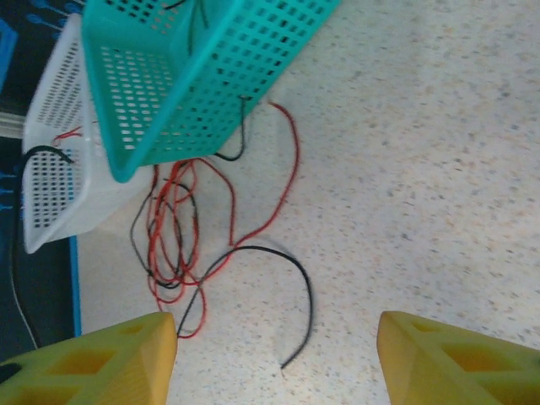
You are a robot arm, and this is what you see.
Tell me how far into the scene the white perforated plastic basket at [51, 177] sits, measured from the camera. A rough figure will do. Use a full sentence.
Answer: The white perforated plastic basket at [51, 177] is at a depth of 636 millimetres.
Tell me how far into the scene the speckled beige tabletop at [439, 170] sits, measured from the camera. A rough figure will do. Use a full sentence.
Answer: The speckled beige tabletop at [439, 170] is at a depth of 212 millimetres.
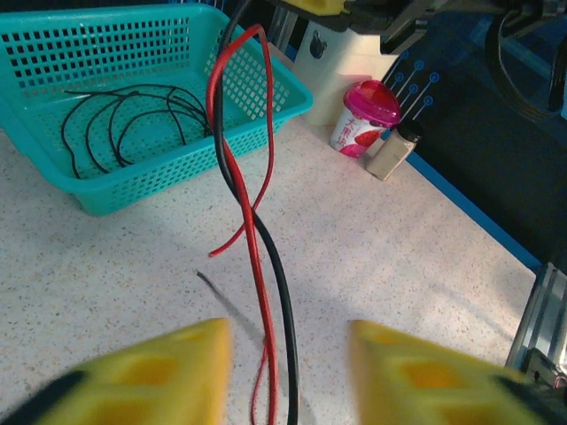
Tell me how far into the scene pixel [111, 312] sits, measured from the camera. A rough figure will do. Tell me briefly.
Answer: Pixel [111, 312] is at a depth of 341 millimetres.
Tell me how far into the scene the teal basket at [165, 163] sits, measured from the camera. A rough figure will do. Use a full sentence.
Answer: The teal basket at [165, 163] is at a depth of 334 millimetres.
